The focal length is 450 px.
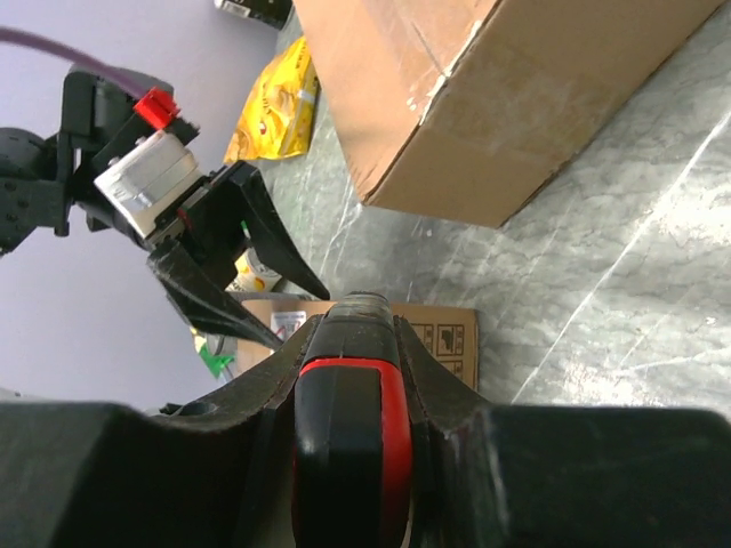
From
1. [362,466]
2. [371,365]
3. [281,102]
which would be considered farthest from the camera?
[281,102]

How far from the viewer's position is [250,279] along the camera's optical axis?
0.585m

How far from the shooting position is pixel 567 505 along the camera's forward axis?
0.030 m

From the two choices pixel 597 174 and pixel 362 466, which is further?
pixel 597 174

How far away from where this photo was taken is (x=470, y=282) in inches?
12.37

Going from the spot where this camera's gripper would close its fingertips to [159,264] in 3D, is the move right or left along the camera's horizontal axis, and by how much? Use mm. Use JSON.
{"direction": "left", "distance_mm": 127}

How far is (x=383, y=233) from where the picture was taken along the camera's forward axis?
1.366ft

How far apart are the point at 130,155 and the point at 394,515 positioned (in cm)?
24.4

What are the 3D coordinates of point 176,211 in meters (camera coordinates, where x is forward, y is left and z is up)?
(0.293, 0.130, 0.039)

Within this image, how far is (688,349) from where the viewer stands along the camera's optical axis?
0.639 feet

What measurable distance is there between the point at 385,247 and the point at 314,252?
156mm

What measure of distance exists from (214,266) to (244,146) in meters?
0.418

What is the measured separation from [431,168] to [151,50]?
0.677 metres

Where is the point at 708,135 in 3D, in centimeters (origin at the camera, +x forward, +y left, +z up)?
(19.4, -14.7, 6.0)

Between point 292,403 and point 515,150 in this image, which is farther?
point 515,150

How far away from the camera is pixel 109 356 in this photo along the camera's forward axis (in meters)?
0.770

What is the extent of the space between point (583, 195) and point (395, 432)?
21.3 centimetres

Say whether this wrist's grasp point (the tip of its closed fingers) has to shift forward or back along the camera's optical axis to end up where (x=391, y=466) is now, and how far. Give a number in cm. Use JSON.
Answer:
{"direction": "back", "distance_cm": 7.7}

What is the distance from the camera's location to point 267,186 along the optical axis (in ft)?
2.373

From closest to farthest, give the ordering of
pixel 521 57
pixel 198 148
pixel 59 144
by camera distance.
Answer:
pixel 521 57, pixel 59 144, pixel 198 148

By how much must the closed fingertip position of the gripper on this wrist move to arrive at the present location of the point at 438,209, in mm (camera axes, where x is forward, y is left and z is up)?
(109, -42, 54)

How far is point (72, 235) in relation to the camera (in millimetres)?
703

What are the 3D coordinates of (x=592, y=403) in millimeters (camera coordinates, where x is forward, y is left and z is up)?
(230, -113, -68)

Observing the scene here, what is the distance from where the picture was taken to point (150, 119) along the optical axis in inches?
10.06

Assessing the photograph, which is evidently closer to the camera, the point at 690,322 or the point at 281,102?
the point at 690,322

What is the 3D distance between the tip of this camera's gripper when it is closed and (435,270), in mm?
206

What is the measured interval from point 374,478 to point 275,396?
2.5cm
